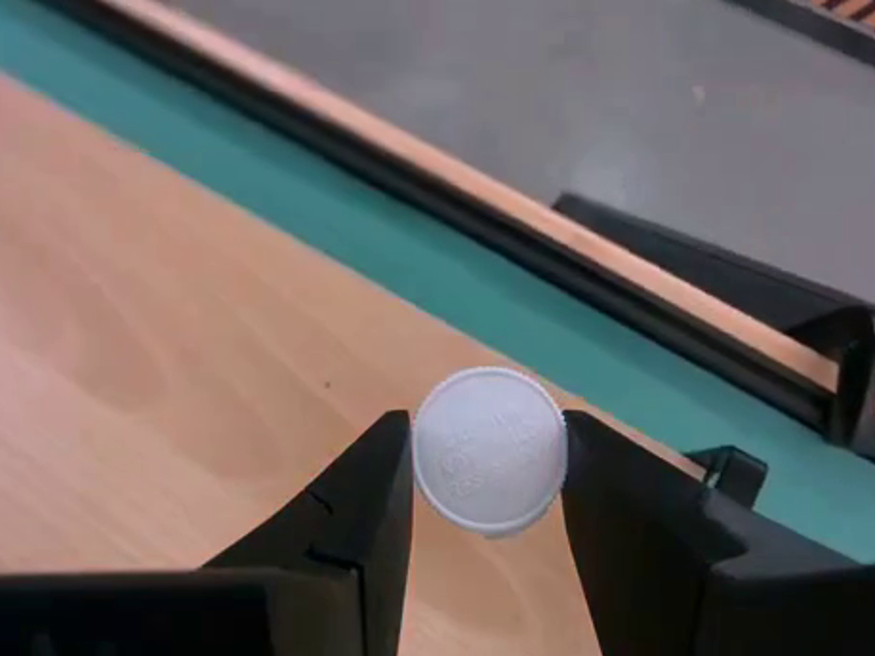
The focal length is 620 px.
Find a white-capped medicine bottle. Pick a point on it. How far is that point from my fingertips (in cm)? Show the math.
Where the fingertips would meet: at (501, 447), depth ≈ 10.9 cm
White-capped medicine bottle: at (488, 452), depth ≈ 9.8 cm
Forward = object depth - fingertip depth = 9.8 - 10.9 = -1.1 cm
Right of the fingertips ≈ -0.3 cm
Down from the fingertips ≈ -0.1 cm
Straight-line distance = √(forward² + right² + down²) = √((-1.1)² + (-0.3)² + (-0.1)²) = 1.1 cm
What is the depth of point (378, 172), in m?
0.368
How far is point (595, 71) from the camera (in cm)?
130.1
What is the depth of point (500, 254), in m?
0.364
